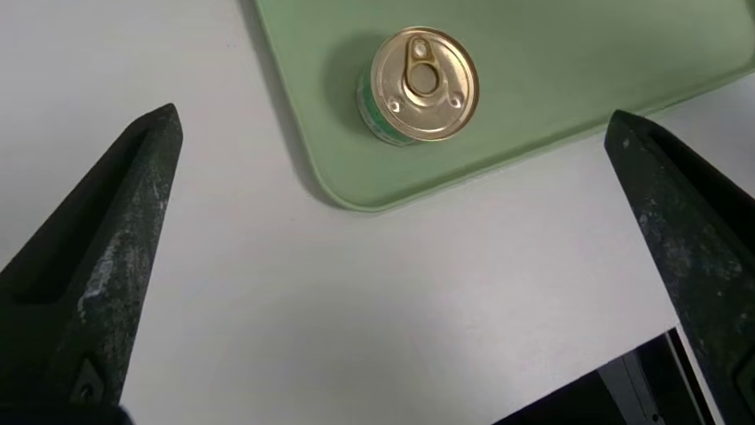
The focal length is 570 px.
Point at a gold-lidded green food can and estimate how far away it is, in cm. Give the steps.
Position in the image: (417, 87)
Endpoints: (356, 93), (476, 77)
Size in pixels = √((476 − 356)² + (93 − 77)²) = 121 px
Actual size ≈ 6.9 cm
Depth = focal length × actual size ÷ size in pixels = 570 × 6.9 ÷ 121 = 32.5 cm
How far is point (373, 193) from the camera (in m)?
0.339
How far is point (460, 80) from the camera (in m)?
0.327
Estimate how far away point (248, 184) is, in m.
0.323
